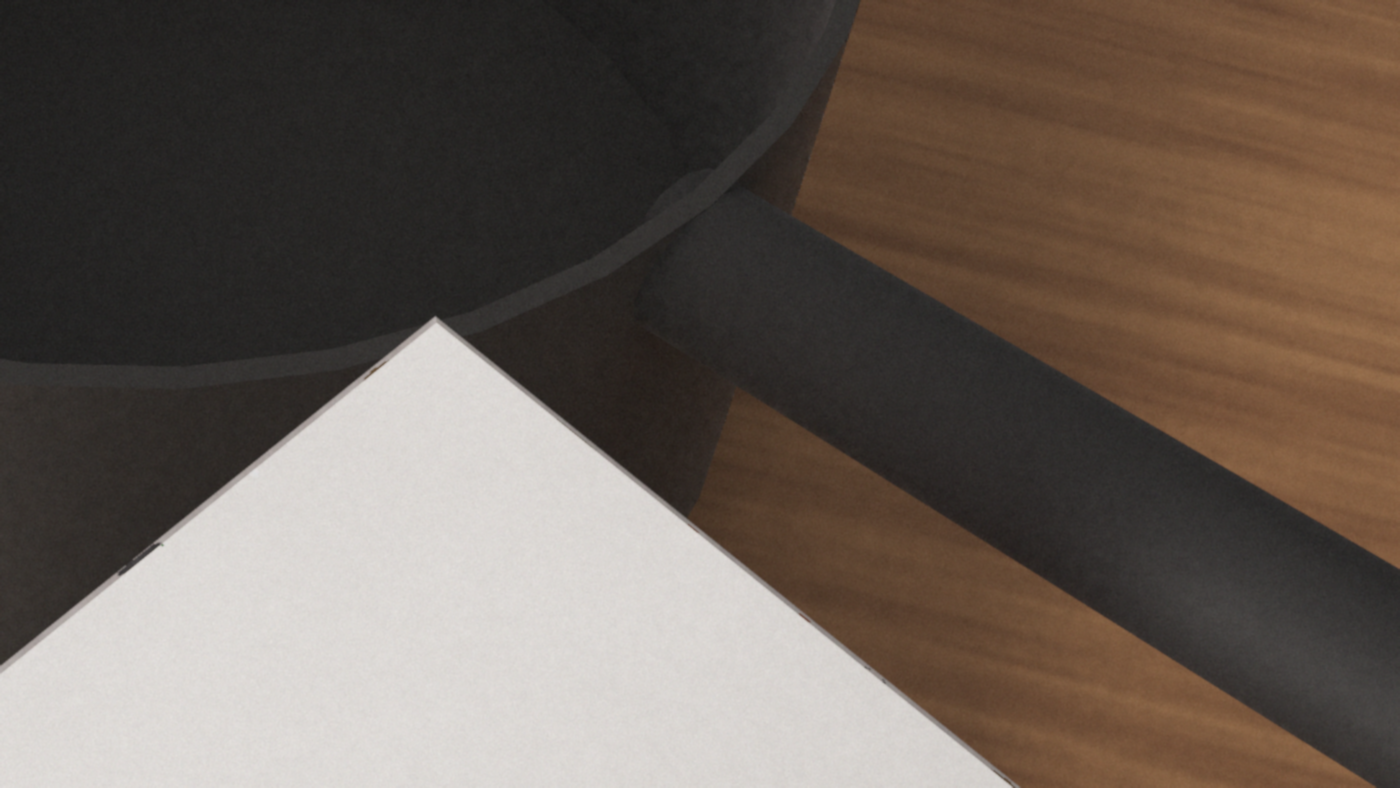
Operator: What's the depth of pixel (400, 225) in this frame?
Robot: Approx. 16.9 inches
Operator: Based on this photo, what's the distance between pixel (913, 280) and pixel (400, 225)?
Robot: Approx. 3.7 inches
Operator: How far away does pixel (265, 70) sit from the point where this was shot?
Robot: Approx. 17.5 inches
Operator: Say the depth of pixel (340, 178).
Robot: Approx. 17.0 inches
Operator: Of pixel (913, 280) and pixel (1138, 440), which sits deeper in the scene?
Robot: Pixel (913, 280)
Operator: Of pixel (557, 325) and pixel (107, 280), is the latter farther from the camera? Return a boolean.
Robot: True
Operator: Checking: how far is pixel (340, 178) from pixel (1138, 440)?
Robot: Approx. 7.9 inches
